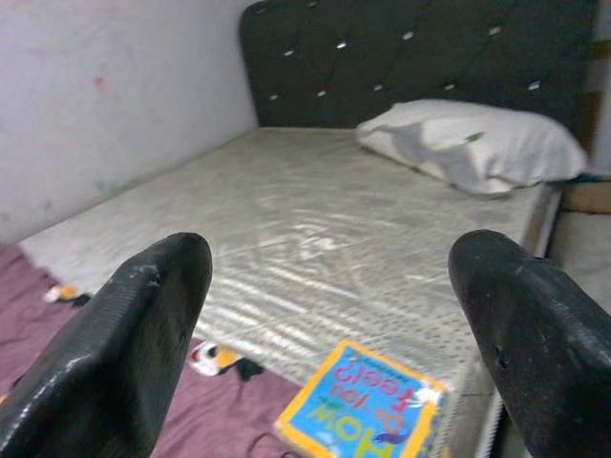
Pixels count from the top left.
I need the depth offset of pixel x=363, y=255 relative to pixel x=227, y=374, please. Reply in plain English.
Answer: The distance from the camera to pixel x=363, y=255 exceeds that to pixel x=227, y=374 by 24.9 cm.
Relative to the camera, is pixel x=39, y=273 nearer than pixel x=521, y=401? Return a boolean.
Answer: False
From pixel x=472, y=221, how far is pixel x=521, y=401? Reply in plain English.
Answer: The distance separating pixel x=472, y=221 and pixel x=521, y=401 is roughly 86.3 cm.
